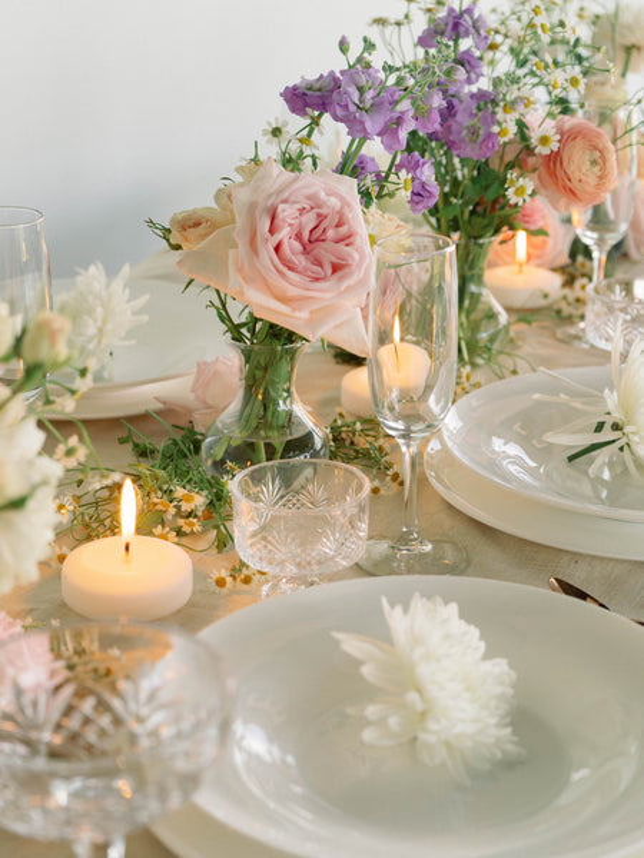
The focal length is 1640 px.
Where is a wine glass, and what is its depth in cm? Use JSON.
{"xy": [414, 379], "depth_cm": 100.6}
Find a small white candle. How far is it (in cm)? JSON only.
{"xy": [126, 574], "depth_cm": 96.0}
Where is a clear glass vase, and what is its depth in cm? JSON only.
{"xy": [264, 415], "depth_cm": 109.4}
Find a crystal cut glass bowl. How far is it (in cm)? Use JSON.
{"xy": [299, 519], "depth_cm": 95.6}
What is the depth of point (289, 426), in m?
1.101
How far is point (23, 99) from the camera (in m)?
1.625
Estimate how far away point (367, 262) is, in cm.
101.0
